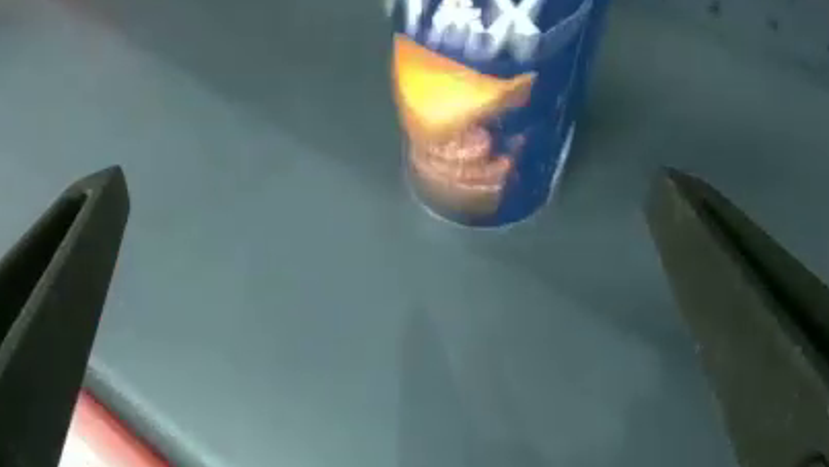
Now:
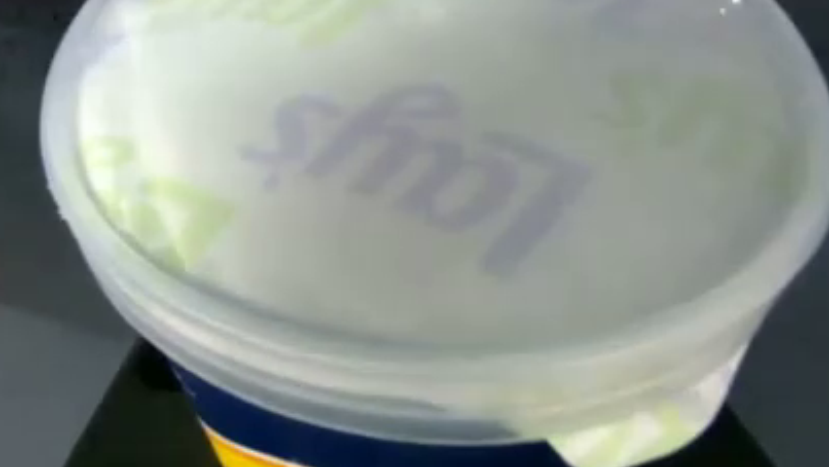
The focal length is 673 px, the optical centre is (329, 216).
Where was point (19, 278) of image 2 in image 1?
[129, 12]
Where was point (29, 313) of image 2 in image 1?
[132, 45]
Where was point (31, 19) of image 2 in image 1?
out of view
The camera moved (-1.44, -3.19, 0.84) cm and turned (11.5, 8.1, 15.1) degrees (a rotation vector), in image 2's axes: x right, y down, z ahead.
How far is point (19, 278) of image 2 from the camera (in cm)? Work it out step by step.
In image 1: (129, 12)
Lens distortion: small
Without the rotation = (129, 12) rotated by (-11.5, -8.1, -15.1) degrees = (-1, 216)
Shift in y = 216 - 278 = -62 px
Pixels from centre = 216 - 216 = 0 px
Depth = (focal length * move down - pixels from centre * move ahead) / shift = (673 * (-3.19) - 0 * 0.84) / (-62) = (-2146.87 - 0) / (-62) = -2146.87 / (-62) = 34.6 cm
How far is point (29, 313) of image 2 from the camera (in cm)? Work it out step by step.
In image 1: (132, 45)
Lens distortion: small
Without the rotation = (132, 45) rotated by (-11.5, -8.1, -15.1) degrees = (8, 248)
Shift in y = 248 - 313 = -65 px
Pixels from centre = 248 - 216 = 32 px
Depth = (focal length * move down - pixels from centre * move ahead) / shift = (673 * (-3.19) - 32 * 0.84) / (-65) = (-2146.87 - 26.88) / (-65) = -2173.75 / (-65) = 33.4 cm
